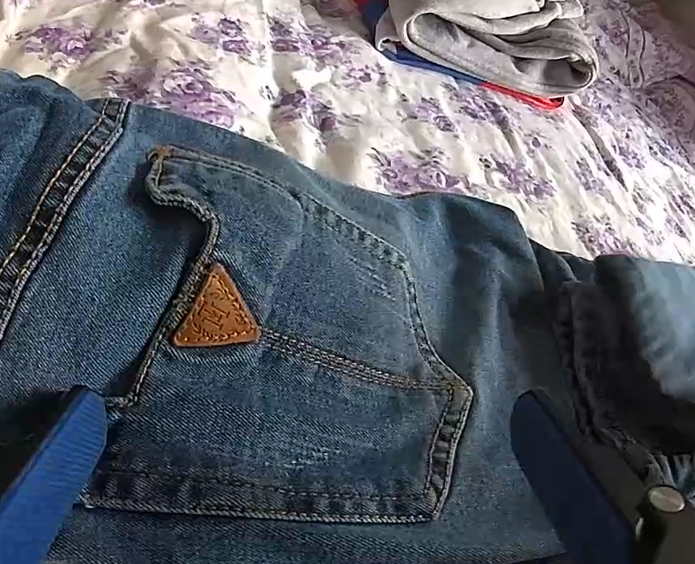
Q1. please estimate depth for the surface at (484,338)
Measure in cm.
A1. In this image, the depth of the surface at (484,338) is roughly 18.6 cm.

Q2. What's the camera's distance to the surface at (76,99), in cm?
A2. The surface at (76,99) is at a depth of 12.4 cm.

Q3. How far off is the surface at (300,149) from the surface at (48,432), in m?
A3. The distance from the surface at (48,432) to the surface at (300,149) is 0.194 m.

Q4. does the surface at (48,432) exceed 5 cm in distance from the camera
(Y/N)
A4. Y

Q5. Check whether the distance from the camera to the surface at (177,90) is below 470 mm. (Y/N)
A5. Y

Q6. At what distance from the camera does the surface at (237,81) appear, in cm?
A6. The surface at (237,81) has a depth from the camera of 24.7 cm.

